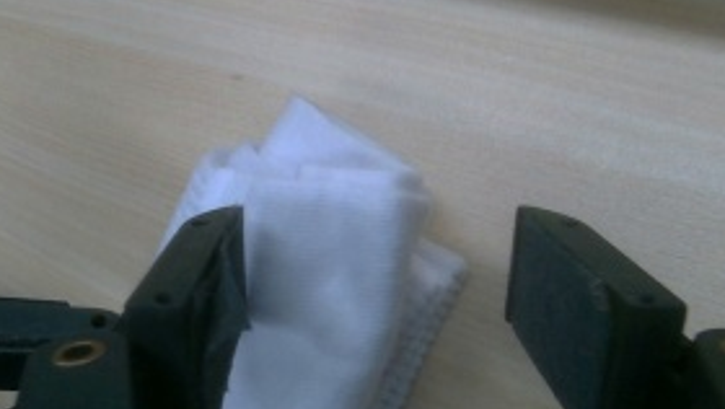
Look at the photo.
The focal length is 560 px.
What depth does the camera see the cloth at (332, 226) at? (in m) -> 0.093 metres, roughly.
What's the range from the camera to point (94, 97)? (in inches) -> Close to 7.6 inches.
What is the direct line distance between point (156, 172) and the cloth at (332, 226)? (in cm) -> Around 10.5 centimetres.
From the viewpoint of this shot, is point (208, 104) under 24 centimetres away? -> yes
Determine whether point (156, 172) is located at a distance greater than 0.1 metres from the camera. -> yes
